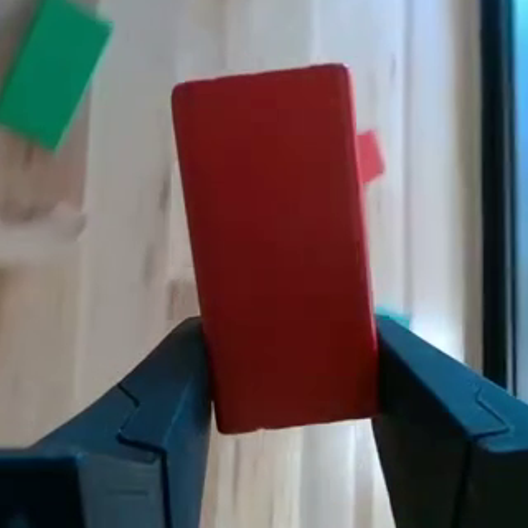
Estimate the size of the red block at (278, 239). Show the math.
Real size ≈ 5.8 cm
Edge pixels: (258, 74), (301, 423)
Size in pixels = √((301 − 258)² + (423 − 74)²) = 352 px
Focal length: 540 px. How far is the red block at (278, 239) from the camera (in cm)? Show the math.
Depth = focal length × real size ÷ size in pixels = 540 × 5.8 ÷ 352 = 8.9 cm
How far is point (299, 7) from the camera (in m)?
0.328
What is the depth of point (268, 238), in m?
0.088
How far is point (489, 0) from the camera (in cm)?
44.5
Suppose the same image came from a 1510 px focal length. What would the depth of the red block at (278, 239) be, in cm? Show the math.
Depth = focal length × real size ÷ size in pixels = 1510 × 5.8 ÷ 352 = 24.9 cm
